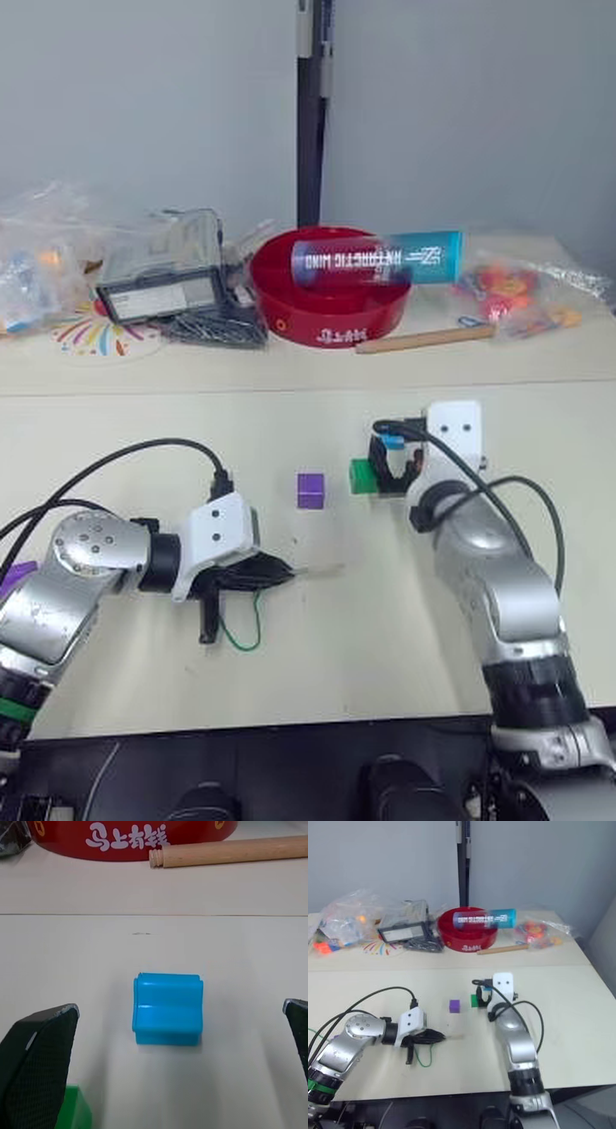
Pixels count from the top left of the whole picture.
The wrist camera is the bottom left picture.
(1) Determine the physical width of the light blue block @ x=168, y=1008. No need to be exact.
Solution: 3cm
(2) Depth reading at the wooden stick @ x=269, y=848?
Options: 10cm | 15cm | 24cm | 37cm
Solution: 24cm
